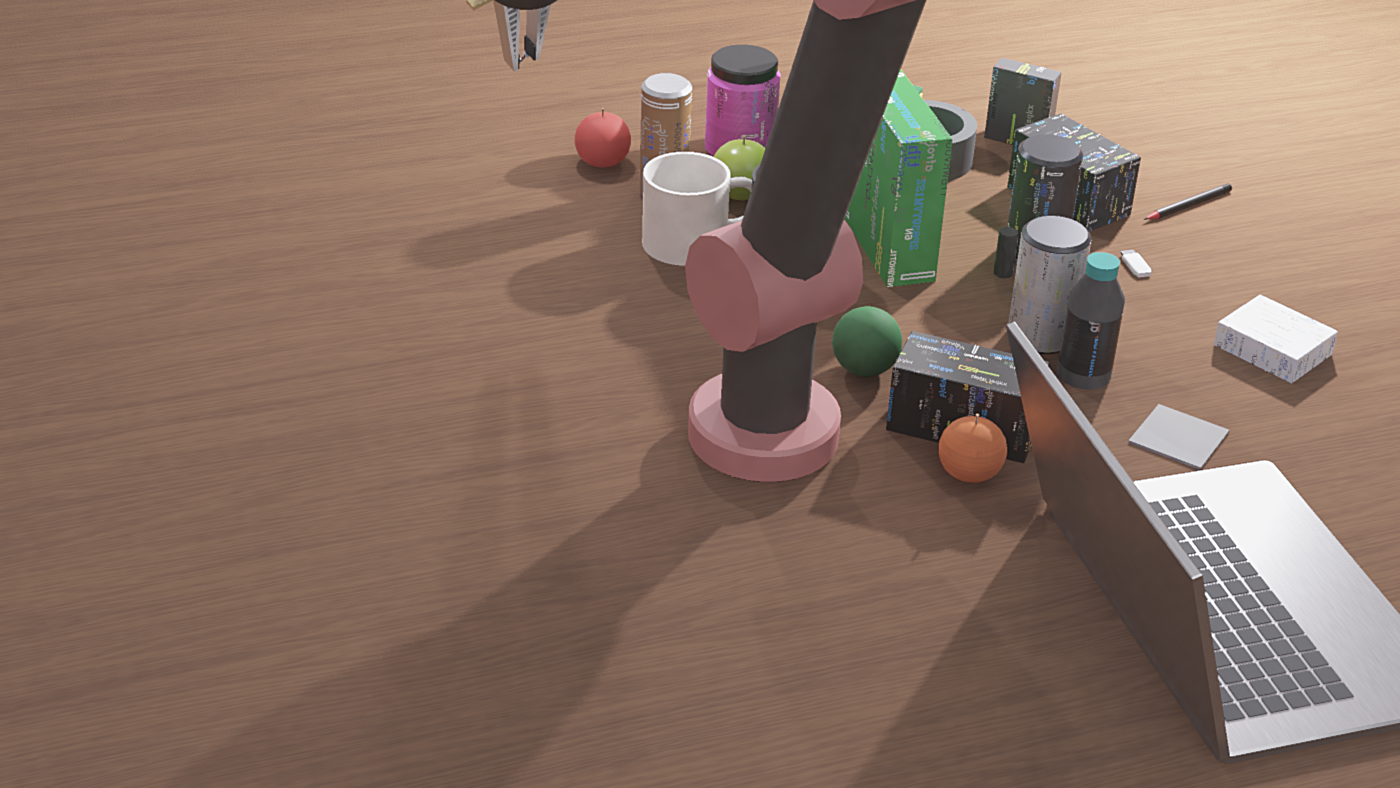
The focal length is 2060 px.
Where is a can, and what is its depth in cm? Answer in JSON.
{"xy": [1044, 180], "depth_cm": 208.8}
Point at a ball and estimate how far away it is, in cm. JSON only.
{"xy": [867, 341], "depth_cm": 192.6}
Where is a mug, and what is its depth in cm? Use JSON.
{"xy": [684, 202], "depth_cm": 208.0}
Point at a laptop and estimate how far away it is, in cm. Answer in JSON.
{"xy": [1259, 577], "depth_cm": 172.7}
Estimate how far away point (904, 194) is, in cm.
204.1
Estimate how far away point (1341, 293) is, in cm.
212.3
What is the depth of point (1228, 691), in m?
1.61
